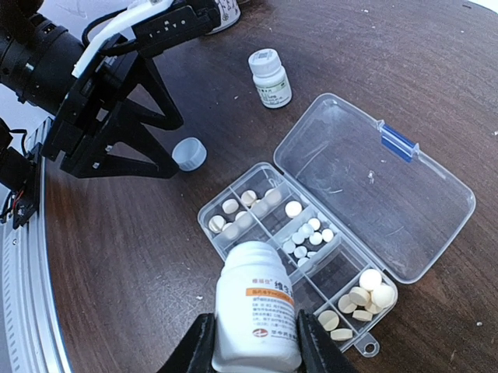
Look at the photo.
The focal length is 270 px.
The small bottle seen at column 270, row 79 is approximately 28 millimetres in width.
